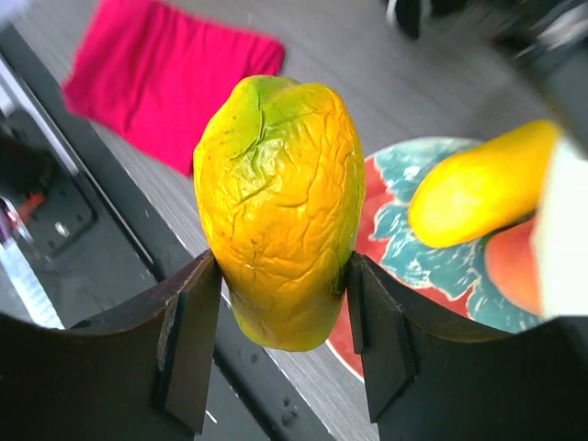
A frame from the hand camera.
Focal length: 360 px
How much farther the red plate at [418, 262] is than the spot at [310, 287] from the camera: 18 cm.
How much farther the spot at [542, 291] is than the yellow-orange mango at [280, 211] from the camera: 5 cm.
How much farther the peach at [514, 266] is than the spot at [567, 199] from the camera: 8 cm.
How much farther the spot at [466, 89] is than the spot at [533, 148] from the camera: 9 cm.
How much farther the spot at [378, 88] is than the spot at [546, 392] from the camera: 31 cm.
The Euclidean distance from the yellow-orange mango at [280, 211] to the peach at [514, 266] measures 19 cm.
